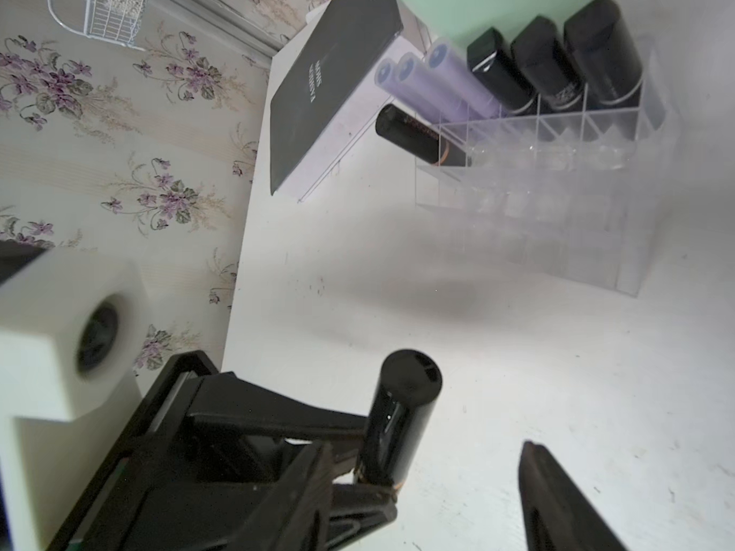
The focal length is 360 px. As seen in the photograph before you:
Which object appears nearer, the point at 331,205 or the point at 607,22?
the point at 607,22

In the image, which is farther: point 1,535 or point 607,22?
point 1,535

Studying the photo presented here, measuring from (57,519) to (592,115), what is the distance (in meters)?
0.242

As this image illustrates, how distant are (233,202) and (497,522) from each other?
0.646m

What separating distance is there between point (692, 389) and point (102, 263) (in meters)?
0.237

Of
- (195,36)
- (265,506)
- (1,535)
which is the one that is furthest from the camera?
(195,36)

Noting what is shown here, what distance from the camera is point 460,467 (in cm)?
25.5

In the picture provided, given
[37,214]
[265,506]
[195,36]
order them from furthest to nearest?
[195,36] > [37,214] > [265,506]

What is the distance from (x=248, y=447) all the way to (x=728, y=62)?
0.283m

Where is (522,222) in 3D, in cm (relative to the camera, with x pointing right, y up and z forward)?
(10.8, 3.4, 23.6)

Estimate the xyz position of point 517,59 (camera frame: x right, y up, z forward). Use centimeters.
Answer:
(6.4, 8.6, 14.1)

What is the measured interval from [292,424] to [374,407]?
0.146 ft

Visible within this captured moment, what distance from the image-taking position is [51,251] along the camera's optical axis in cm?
9.9

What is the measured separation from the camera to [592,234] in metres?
0.197

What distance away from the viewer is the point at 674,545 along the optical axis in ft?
0.509

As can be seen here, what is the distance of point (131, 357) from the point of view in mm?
119

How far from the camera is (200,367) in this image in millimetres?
176

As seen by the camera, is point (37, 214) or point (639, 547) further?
point (37, 214)

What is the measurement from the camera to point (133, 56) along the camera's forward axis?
0.617m

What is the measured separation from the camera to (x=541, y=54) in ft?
0.440

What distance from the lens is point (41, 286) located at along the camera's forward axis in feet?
0.304

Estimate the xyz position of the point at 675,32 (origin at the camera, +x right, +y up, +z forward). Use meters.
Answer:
(0.174, 0.129, 0.174)

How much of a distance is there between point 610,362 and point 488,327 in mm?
82
